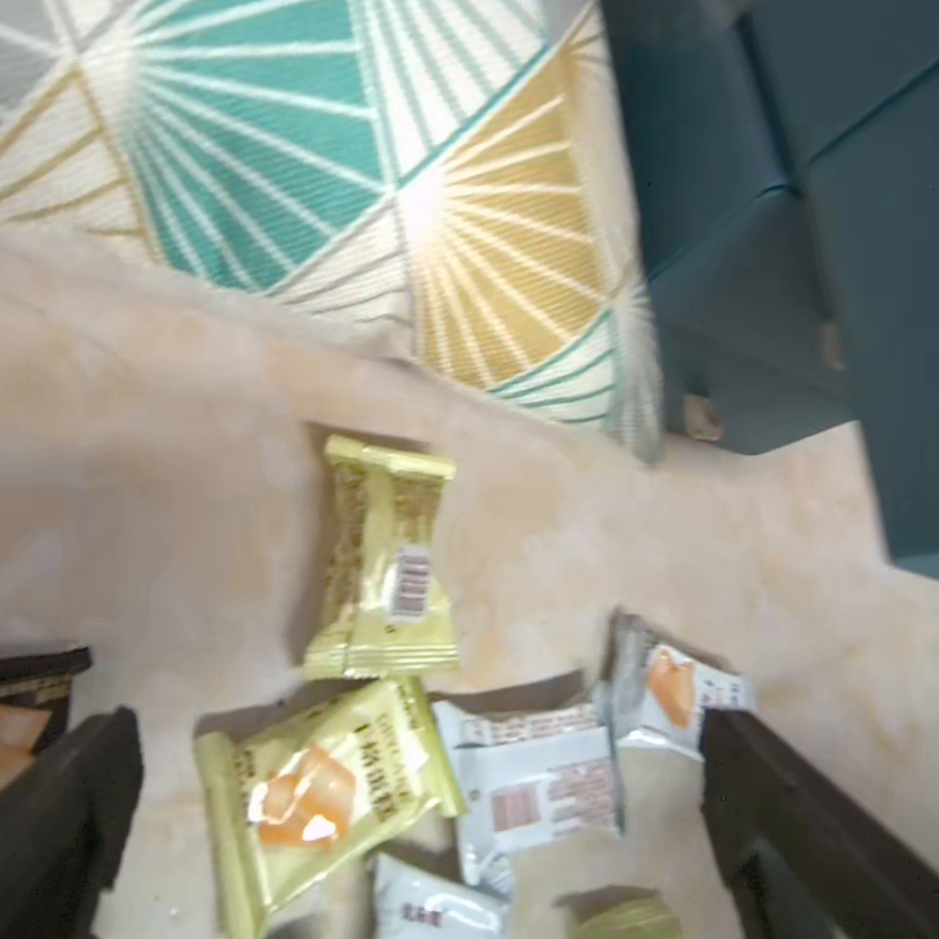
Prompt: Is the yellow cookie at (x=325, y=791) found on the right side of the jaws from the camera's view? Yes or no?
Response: No.

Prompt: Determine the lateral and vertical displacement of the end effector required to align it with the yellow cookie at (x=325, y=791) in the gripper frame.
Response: Left: 28 mm; down: 100 mm.

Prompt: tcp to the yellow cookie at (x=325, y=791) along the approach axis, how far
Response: 56 mm.

